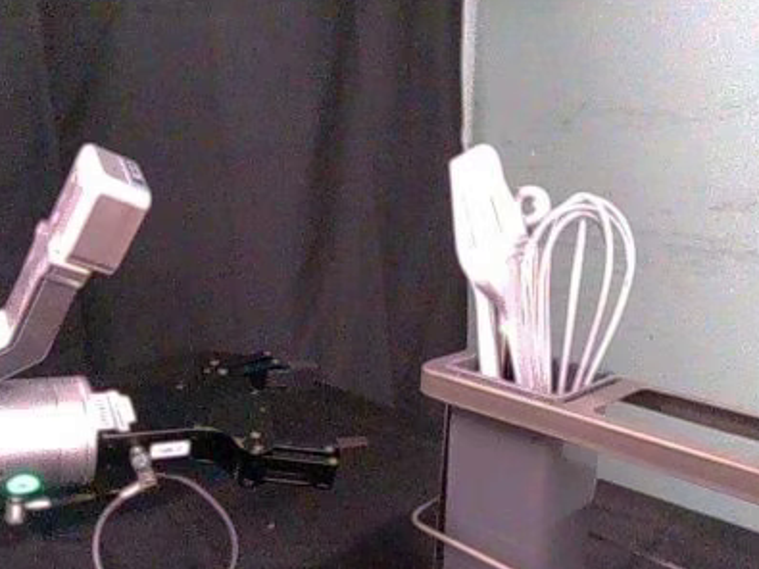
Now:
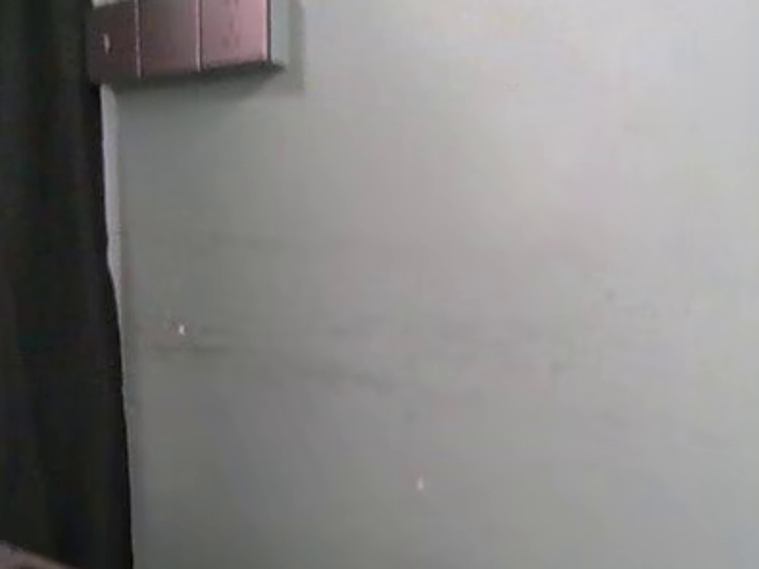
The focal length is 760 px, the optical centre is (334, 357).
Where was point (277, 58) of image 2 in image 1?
out of view
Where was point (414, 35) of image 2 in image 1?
out of view
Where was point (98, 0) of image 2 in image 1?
out of view
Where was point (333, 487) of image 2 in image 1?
[693, 366]
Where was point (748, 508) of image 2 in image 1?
out of view
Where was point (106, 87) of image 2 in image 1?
out of view
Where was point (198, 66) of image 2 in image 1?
out of view
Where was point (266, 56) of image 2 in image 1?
out of view
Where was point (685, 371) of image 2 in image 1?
out of view
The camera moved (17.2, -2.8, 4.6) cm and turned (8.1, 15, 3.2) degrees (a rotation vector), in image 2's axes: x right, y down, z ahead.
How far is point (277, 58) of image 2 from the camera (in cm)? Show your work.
Same point in image 1: out of view, so can't triangulate
Depth by eye ~ 79.0 cm
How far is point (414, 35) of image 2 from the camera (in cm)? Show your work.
Same point in image 1: out of view, so can't triangulate
Depth by eye ~ 73.7 cm
